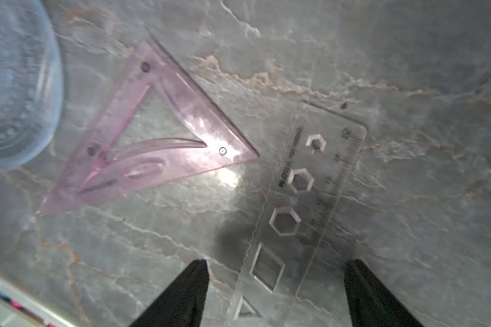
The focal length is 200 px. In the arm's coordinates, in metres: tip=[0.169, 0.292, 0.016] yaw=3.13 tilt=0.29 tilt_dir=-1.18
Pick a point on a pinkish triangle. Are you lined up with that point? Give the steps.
Pinkish triangle: pixel (158, 138)
Where the gripper would land: (277, 259)
Error right in the picture ≈ -0.059 m
Error up in the picture ≈ 0.056 m
Picture right, in the arm's axes = (cos(yaw), sin(yaw)) = (cos(3.13), sin(3.13)) = (-1.000, 0.012)
Picture up, in the arm's axes = (-sin(yaw), cos(yaw)) = (-0.012, -1.000)
Move = error right × picture right + error up × picture up = -0.059 × (-1.000, 0.012) + 0.056 × (-0.012, -1.000) = (0.058, -0.057) m
New position = tip + move = (0.169, 0.292) + (0.058, -0.057) = (0.227, 0.235) m
Length of the move = √(0.058² + (-0.057)²) = 0.081 m
Lined up (within 0.02 m)? 0.081 ≥ 0.02, so no
